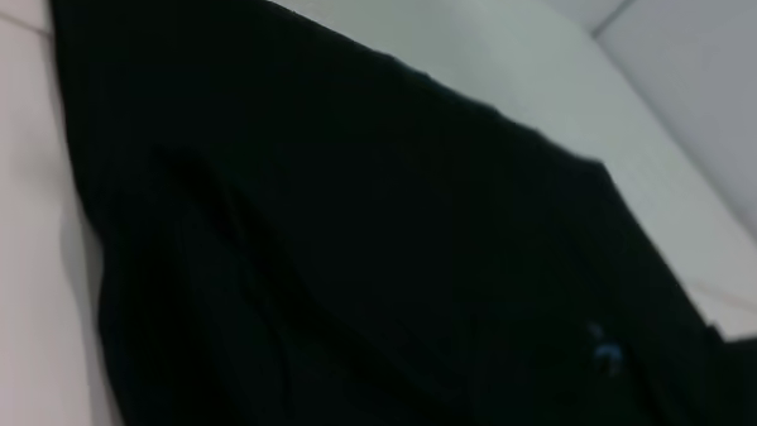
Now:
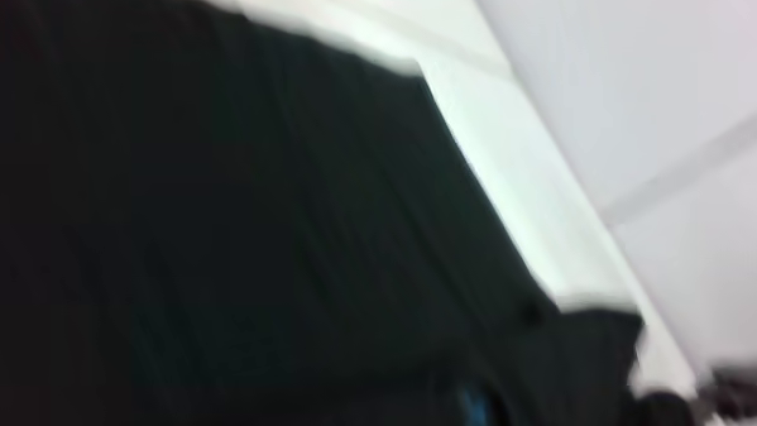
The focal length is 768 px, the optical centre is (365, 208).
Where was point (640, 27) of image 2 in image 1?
out of view
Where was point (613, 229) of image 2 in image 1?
out of view
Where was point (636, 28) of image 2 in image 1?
out of view
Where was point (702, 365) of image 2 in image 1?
out of view
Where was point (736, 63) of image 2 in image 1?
out of view
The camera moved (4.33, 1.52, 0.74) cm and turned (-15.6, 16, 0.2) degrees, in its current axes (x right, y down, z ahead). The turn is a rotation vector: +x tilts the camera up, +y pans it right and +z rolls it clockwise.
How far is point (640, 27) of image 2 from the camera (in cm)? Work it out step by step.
Match in image 1: out of view, so can't triangulate
Depth by eye ≈ 91.1 cm
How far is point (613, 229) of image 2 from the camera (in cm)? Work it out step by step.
Match in image 1: out of view, so can't triangulate
Depth by eye ≈ 92.4 cm
